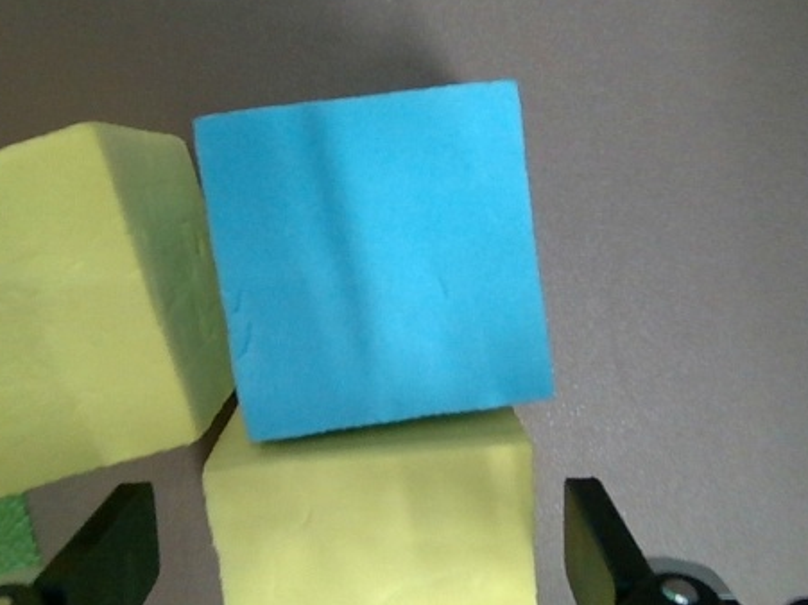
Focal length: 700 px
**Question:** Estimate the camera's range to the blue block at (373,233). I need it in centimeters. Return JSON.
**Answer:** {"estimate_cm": 13}

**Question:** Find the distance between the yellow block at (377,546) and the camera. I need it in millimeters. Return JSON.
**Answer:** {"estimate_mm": 131}

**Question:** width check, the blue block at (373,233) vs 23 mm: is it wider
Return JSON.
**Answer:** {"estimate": true}

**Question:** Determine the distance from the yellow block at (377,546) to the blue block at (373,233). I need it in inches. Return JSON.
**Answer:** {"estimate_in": 2}

